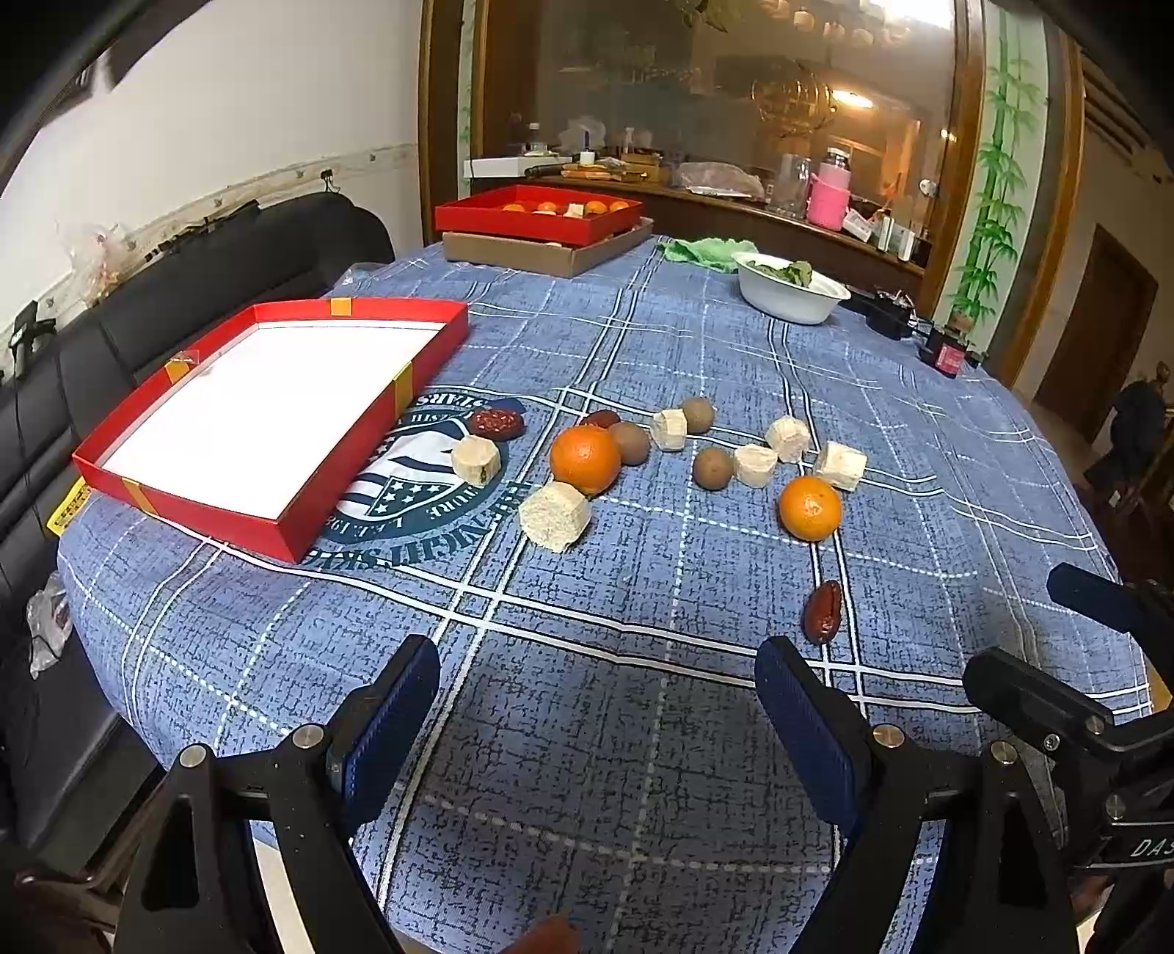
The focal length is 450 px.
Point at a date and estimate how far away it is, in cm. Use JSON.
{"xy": [821, 614], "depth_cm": 17.0}
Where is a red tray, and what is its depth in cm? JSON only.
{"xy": [478, 213], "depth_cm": 48.5}
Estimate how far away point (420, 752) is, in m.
0.128
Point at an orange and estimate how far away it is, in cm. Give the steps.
Location: (585, 455)
Edge pixels: (554, 442), (617, 473)
Size in the image = sqrt((617 - 554)^2 + (473 - 442)^2) = 70 px
Physical size ≈ 3.4 cm
Distance = focal length * physical size / size in the image = 450 * 3.4 / 70 = 21.9 cm
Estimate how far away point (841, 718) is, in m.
0.073
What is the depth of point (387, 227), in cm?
126.1
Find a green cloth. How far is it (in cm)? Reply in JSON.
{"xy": [711, 253], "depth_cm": 57.8}
